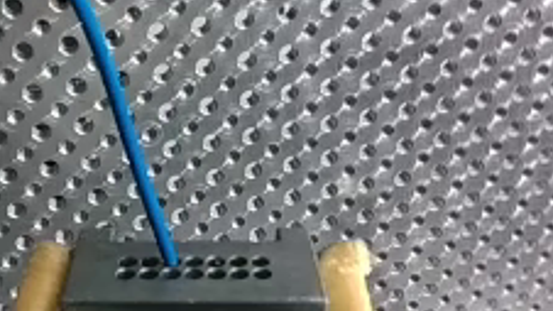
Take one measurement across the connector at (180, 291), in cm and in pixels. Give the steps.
Actual size ~ 4.2 cm
Opposite edges: (59, 291), (321, 291)
Apparent size = 321 - 59 = 262 px
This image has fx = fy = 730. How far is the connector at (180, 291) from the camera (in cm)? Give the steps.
Depth = focal length * actual size / apparent size = 730 * 4.2 / 262 = 11.7 cm
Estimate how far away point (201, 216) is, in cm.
38.1
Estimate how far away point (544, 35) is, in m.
0.364
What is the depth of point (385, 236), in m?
0.407
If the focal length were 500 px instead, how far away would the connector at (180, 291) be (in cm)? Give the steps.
Depth = focal length * actual size / apparent size = 500 * 4.2 / 262 = 8.0 cm
